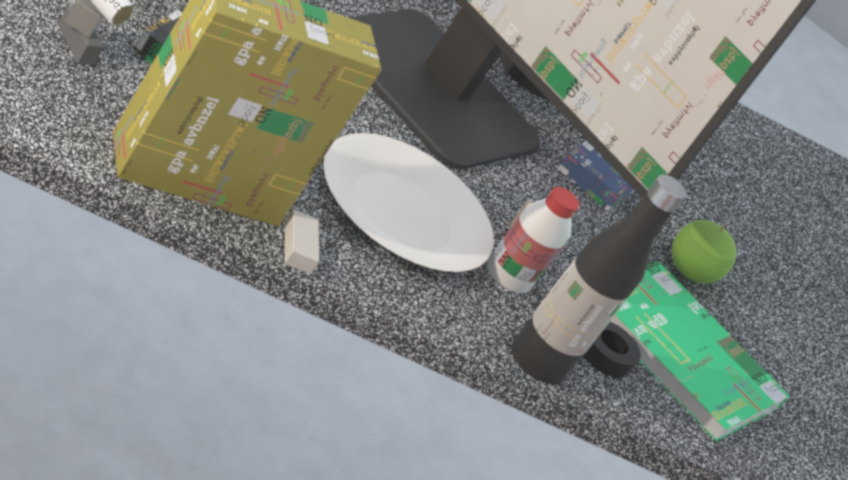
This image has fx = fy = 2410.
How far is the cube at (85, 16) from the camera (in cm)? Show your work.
Physical size ~ 3.0 cm
Opposite edges: (72, 7), (99, 25)
Size in pixels = sqrt((99 - 72)**2 + (25 - 7)**2) = 32 px
Distance = focal length * physical size / size in pixels = 2410 * 3.0 / 32 = 225.9 cm
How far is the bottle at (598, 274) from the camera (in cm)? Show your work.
Physical size ~ 6.0 cm
Opposite edges: (576, 257), (628, 297)
Size in pixels = sqrt((628 - 576)**2 + (297 - 257)**2) = 66 px
Distance = focal length * physical size / size in pixels = 2410 * 6.0 / 66 = 219.1 cm
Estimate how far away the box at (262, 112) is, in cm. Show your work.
Physical size ~ 17.2 cm
Opposite edges: (160, 52), (327, 150)
Size in pixels = sqrt((327 - 160)**2 + (150 - 52)**2) = 194 px
Distance = focal length * physical size / size in pixels = 2410 * 17.2 / 194 = 213.7 cm
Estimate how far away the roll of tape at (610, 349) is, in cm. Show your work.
Physical size ~ 4.5 cm
Opposite edges: (596, 338), (633, 367)
Size in pixels = sqrt((633 - 596)**2 + (367 - 338)**2) = 47 px
Distance = focal length * physical size / size in pixels = 2410 * 4.5 / 47 = 230.7 cm
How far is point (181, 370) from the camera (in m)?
3.20
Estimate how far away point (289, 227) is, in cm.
219.8
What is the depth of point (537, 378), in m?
2.24
